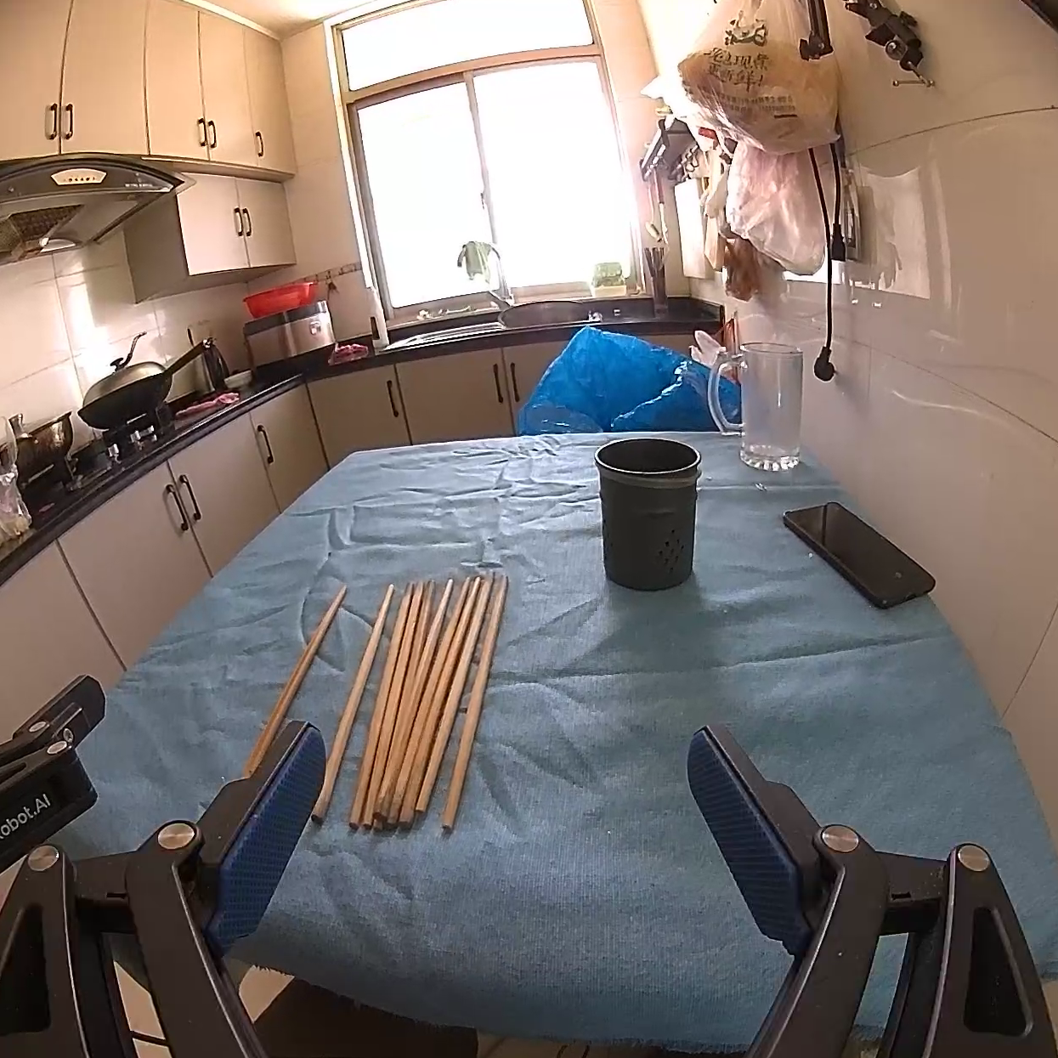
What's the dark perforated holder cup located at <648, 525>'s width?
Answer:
Roughly 7.4 cm.
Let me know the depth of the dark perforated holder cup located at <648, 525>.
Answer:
Roughly 37.2 cm.
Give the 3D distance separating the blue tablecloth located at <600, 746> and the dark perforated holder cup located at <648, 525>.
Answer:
Roughly 17.1 cm.
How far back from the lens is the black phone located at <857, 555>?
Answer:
Roughly 38.6 cm.
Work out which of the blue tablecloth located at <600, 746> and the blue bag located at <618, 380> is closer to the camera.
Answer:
The blue tablecloth.
